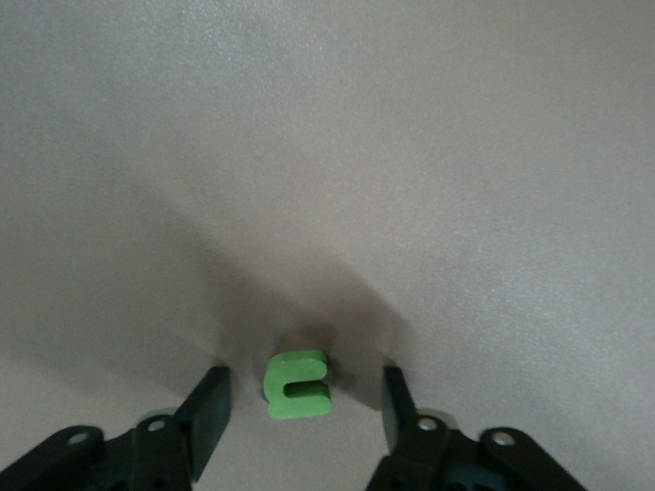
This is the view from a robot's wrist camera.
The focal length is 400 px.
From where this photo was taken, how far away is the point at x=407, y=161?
13.6 cm
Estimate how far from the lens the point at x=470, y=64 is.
13.1 cm
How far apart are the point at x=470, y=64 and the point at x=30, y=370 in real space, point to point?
19.3 cm
